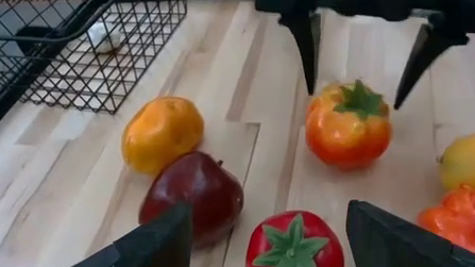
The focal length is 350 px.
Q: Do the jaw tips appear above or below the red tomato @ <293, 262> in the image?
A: above
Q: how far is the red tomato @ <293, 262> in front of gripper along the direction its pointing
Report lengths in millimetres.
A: 86 millimetres
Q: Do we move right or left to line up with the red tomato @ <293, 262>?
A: right
